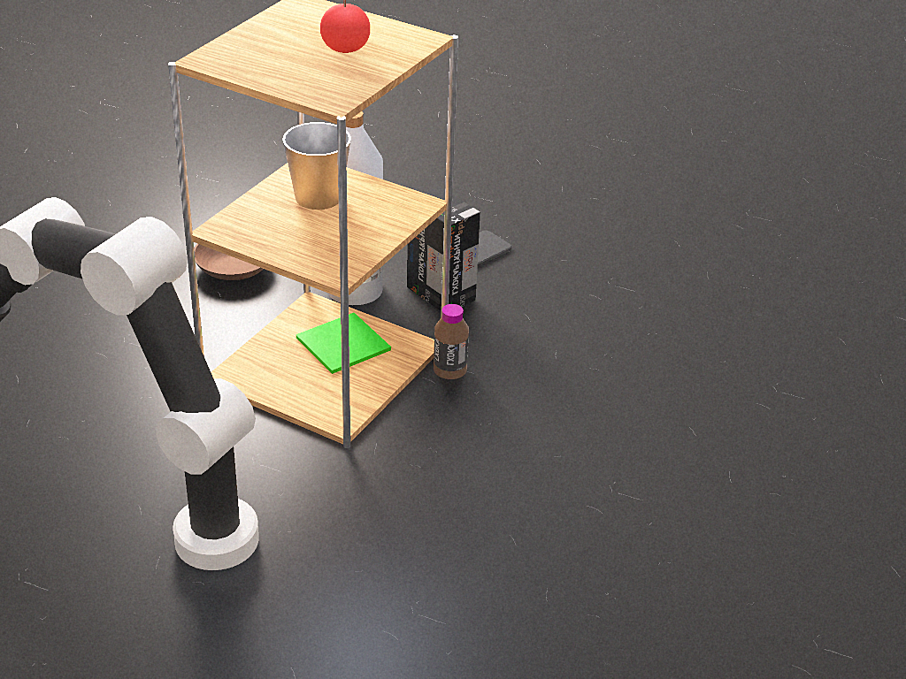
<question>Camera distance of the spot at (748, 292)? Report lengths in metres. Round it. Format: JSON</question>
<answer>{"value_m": 2.3}</answer>
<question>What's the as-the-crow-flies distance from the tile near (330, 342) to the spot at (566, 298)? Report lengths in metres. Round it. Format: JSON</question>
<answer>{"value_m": 0.4}</answer>
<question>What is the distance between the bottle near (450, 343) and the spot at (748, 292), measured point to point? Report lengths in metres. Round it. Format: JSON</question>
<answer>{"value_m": 0.5}</answer>
